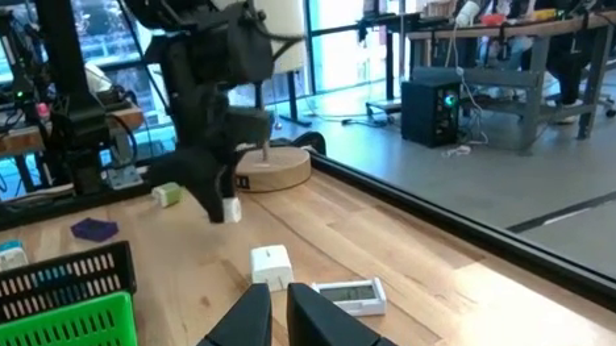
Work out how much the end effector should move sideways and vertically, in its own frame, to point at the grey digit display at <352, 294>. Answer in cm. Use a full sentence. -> It's 8 centimeters right and 12 centimeters down in the gripper's frame.
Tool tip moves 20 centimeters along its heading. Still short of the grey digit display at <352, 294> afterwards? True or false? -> true
